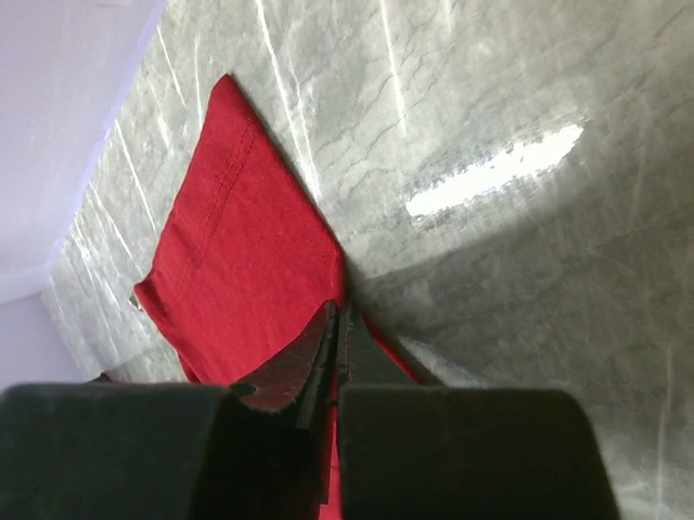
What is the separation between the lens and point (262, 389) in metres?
0.07

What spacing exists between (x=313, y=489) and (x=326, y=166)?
0.09 meters

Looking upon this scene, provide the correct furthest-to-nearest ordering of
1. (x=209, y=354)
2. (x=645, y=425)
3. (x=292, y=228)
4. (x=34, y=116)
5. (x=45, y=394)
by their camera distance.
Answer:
(x=209, y=354)
(x=34, y=116)
(x=292, y=228)
(x=645, y=425)
(x=45, y=394)

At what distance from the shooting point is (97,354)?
53.7cm

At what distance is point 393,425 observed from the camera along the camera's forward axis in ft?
0.10

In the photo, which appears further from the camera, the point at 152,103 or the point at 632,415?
the point at 152,103

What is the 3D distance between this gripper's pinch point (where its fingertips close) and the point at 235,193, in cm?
6.4

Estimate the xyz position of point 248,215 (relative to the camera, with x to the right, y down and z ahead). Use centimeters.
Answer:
(-4.3, -1.7, 17.0)

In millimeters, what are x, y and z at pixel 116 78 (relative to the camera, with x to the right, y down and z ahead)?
(-109, -82, 192)

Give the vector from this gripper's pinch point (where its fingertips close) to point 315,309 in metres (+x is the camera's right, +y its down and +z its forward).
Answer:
(-0.011, 0.002, 0.017)

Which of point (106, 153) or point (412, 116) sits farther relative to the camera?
point (106, 153)

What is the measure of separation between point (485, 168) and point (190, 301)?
19.6 cm

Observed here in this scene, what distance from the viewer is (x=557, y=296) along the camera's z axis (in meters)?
0.10

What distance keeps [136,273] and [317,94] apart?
0.24 metres

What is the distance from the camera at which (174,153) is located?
19.8 centimetres

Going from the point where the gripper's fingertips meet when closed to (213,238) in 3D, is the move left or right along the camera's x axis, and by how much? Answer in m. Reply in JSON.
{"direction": "left", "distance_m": 0.061}

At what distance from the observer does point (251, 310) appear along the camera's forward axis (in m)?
0.20

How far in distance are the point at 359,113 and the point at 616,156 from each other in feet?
0.21

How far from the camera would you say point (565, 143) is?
86 millimetres

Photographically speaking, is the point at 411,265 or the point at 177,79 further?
the point at 177,79

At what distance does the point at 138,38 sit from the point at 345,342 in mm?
155

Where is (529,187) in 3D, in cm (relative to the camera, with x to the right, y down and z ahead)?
(3.8, -1.5, 9.4)

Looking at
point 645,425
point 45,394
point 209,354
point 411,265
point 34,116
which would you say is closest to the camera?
point 45,394

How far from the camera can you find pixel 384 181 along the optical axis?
12.1cm

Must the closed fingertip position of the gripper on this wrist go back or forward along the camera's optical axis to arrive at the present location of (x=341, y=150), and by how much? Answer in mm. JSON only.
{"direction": "back", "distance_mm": 22}

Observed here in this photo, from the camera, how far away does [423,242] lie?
0.12 m

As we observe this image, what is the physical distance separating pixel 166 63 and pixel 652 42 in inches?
6.67
